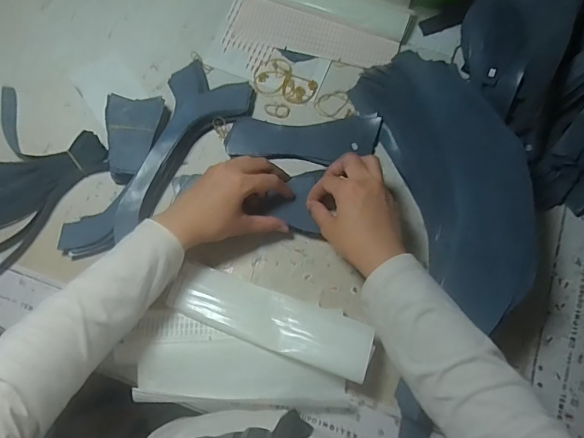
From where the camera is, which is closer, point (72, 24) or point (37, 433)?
point (37, 433)

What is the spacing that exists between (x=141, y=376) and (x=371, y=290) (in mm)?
235

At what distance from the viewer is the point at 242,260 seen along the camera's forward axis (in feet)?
1.60

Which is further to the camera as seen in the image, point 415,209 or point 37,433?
point 415,209

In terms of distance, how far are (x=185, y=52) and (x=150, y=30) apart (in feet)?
0.19

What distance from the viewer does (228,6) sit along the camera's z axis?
0.56m

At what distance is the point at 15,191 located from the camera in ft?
1.56

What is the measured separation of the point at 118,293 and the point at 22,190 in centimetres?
21.2

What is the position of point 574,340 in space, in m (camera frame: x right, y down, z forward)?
(0.287, 0.124, 0.476)

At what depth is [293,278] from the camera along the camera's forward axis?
0.48m

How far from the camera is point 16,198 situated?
472 millimetres

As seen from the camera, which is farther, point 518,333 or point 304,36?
point 304,36

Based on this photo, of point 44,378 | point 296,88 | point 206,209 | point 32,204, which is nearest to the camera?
point 44,378

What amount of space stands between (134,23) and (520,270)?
52.3 cm

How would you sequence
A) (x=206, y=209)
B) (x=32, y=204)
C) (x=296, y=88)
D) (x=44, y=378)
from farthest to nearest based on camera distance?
(x=296, y=88) > (x=32, y=204) > (x=206, y=209) > (x=44, y=378)

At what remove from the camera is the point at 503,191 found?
1.367 ft

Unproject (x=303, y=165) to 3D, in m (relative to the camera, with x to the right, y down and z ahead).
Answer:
(0.013, -0.061, 0.511)

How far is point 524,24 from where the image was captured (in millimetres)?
432

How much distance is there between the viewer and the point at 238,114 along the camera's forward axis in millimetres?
511

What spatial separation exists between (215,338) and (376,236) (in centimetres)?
18.5

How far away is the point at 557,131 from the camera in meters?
0.51

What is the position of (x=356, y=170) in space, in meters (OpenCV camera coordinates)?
(0.062, -0.047, 0.438)

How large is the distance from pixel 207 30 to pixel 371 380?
1.489 feet
